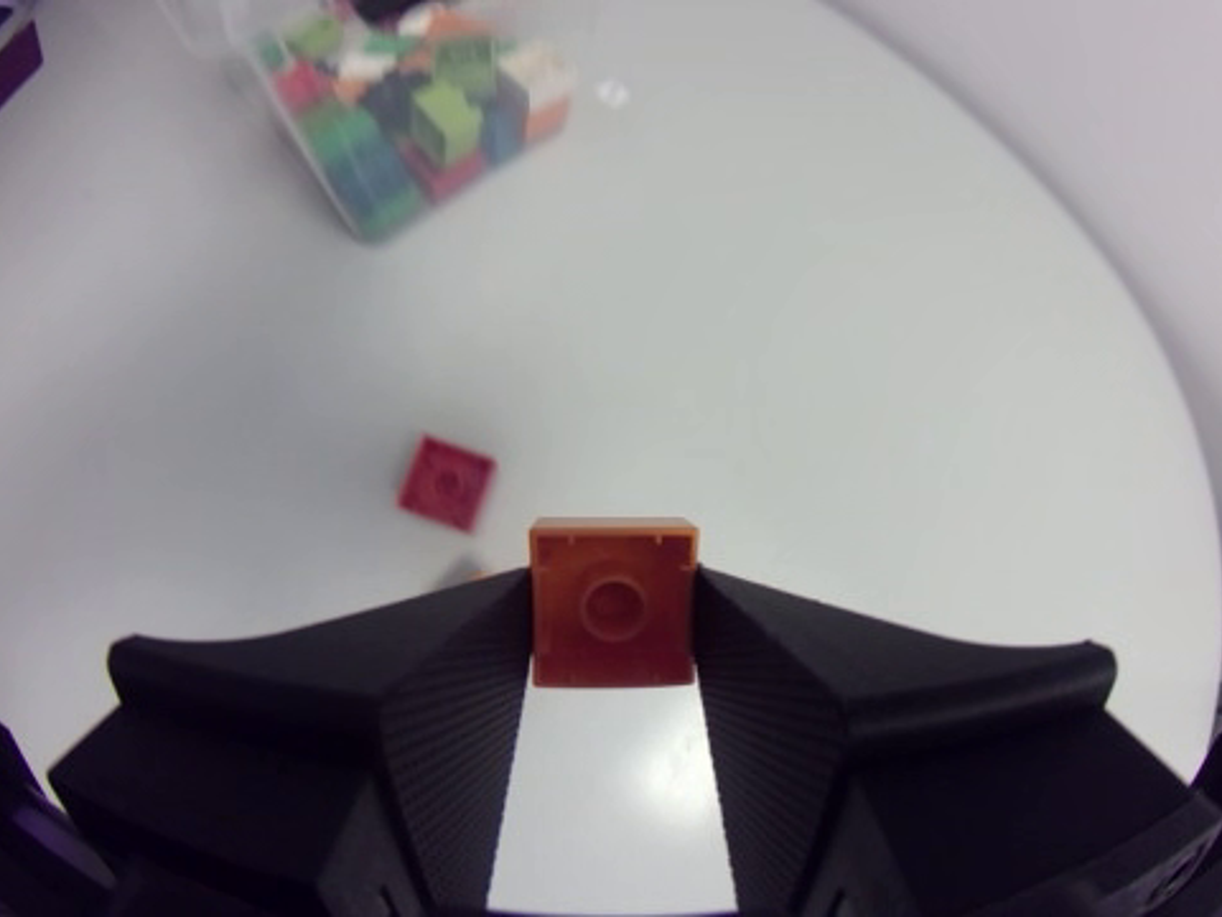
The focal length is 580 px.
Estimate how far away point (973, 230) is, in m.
0.329
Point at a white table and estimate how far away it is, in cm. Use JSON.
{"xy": [925, 383], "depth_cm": 28.7}
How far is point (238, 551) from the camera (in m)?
0.218
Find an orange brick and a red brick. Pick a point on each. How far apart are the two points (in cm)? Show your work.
Orange brick: at (612, 625), depth ≈ 10.2 cm
Red brick: at (444, 477), depth ≈ 22.2 cm
Difference across the image ≈ 7.1 cm
Depth difference = 22.2 − 10.2 = 12.0 cm
Distance = √(difference across the image² + depth difference²) = √(7.1² + 12.0²) = 13.9 cm
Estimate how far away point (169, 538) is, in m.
0.212
